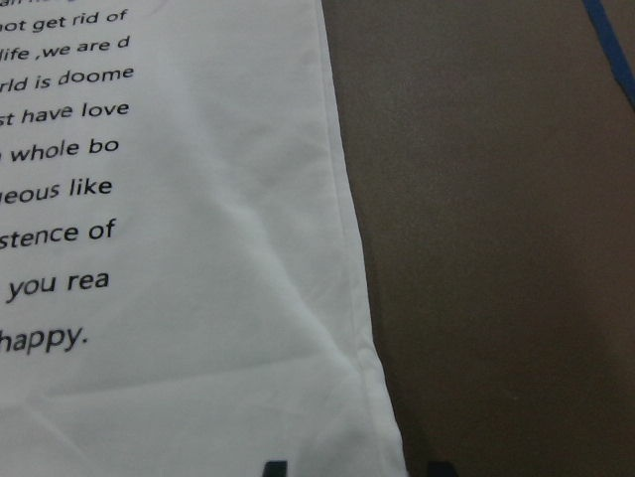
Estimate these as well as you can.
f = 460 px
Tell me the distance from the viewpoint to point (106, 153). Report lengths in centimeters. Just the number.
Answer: 21.4
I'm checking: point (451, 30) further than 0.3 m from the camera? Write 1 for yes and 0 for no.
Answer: 0
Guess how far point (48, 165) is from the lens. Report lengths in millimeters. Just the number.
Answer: 212
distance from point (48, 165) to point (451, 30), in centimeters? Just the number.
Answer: 21.5
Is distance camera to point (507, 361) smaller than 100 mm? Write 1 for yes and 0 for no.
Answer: 0
